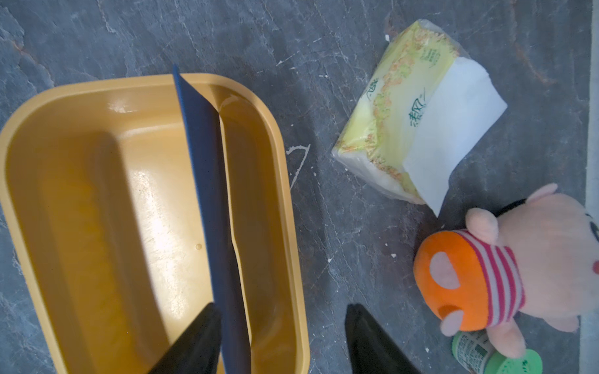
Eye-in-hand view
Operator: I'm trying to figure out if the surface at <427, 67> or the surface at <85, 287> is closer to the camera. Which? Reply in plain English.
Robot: The surface at <85, 287>, it seems.
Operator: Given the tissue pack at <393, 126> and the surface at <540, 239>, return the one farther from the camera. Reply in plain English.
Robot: The surface at <540, 239> is more distant.
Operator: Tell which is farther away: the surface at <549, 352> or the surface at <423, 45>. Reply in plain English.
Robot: The surface at <549, 352> is further.
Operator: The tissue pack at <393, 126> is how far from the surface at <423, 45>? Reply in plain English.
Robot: Looks like 2.7 inches.
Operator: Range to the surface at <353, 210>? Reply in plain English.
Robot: That's 9.4 inches.
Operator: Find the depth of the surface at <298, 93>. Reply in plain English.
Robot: I'd estimate 8.3 inches.
